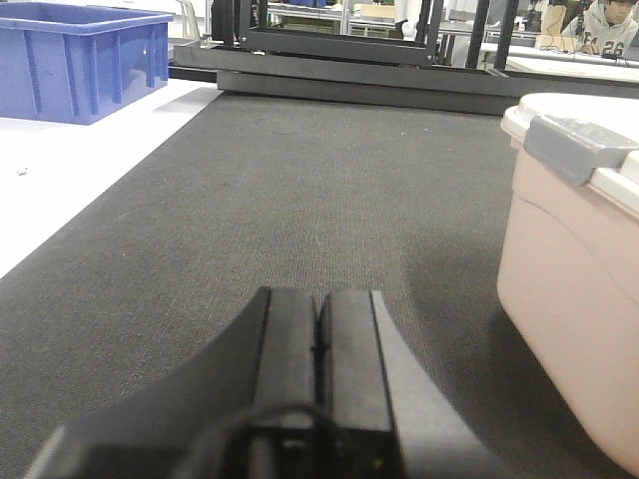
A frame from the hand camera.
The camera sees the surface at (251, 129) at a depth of 80.0 cm.
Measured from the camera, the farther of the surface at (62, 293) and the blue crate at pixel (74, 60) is the blue crate at pixel (74, 60).
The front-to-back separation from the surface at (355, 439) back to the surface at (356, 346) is 2.1 cm.
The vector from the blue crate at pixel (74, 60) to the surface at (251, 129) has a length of 27.9 cm.
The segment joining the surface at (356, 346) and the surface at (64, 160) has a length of 63.2 cm.
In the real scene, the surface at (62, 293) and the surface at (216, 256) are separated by 11.5 cm, point to point.
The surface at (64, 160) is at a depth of 62.8 cm.
